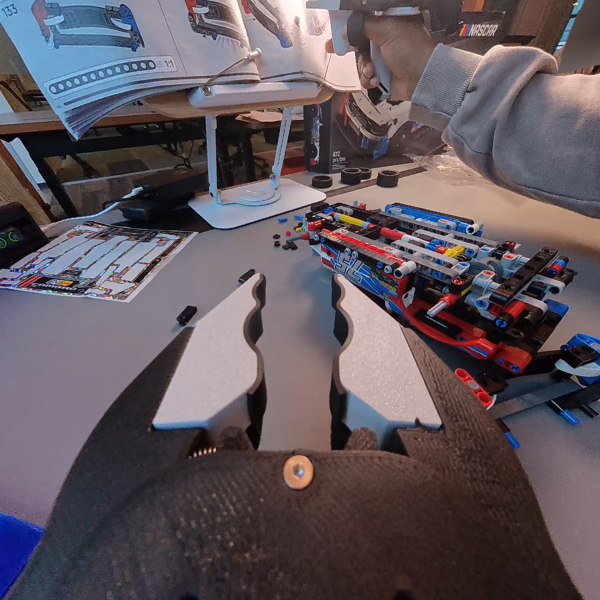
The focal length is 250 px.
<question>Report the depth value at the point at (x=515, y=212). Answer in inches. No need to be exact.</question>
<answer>About 16 in.</answer>
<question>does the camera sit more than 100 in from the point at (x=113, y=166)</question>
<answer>Yep.</answer>
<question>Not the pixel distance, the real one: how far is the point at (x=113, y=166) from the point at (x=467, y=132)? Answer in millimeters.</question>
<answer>About 4360 mm.</answer>
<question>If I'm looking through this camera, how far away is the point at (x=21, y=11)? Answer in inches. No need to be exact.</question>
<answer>About 9 in.</answer>
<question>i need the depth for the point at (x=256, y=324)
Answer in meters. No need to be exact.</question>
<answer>About 0.10 m.</answer>
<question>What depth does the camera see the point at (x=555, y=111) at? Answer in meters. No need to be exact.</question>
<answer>About 0.28 m.</answer>
